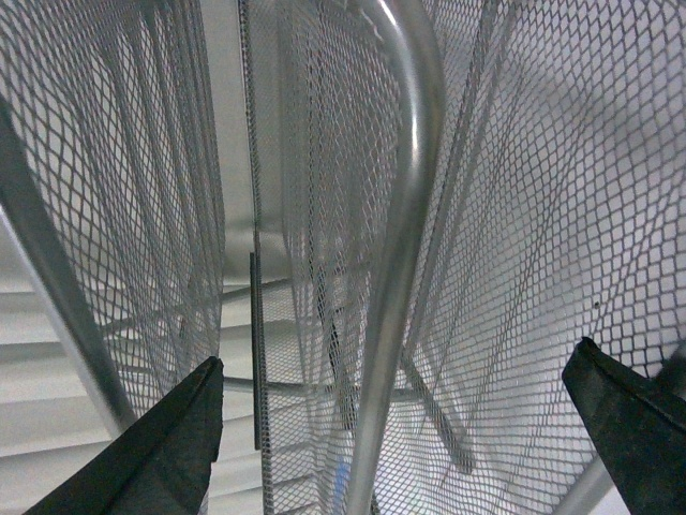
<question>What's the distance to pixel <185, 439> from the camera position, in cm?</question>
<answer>~7.9cm</answer>
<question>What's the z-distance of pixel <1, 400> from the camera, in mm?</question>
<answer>~447mm</answer>
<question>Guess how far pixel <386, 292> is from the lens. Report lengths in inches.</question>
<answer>~3.3in</answer>
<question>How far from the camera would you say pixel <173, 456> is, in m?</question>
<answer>~0.076m</answer>
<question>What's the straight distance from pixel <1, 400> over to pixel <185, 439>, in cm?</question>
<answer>~50.7cm</answer>
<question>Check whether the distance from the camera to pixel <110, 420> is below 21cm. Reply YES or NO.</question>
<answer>YES</answer>
